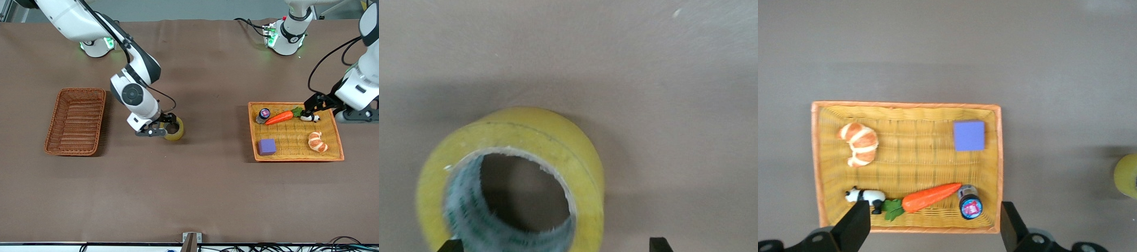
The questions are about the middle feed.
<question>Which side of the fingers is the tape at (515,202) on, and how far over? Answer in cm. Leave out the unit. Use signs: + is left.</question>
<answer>3.5</answer>
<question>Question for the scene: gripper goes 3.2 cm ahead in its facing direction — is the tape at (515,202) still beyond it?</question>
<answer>Yes.</answer>
